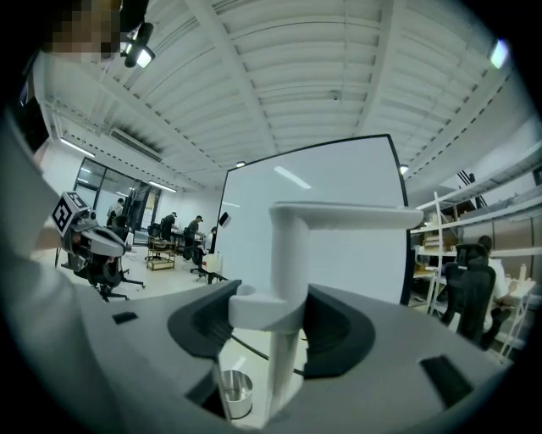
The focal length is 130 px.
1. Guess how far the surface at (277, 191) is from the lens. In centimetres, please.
Somewhere near 75.3 cm.
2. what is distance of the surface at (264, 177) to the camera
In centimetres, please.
It's roughly 83.4 cm from the lens.
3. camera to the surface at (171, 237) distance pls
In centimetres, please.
Roughly 359.9 cm.
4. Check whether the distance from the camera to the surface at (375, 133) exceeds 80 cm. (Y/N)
Y
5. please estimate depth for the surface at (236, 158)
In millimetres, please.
It's about 2867 mm away.
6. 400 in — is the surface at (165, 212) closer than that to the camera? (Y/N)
Y
